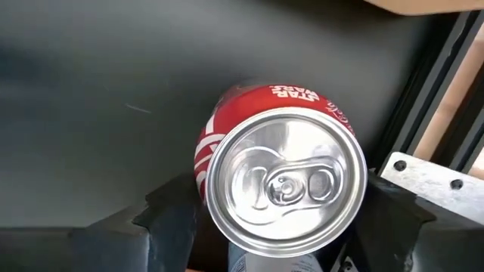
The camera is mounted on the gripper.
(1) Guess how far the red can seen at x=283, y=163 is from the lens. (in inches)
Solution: 3.1 in
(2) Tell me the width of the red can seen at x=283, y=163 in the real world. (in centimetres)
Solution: 5.8 cm
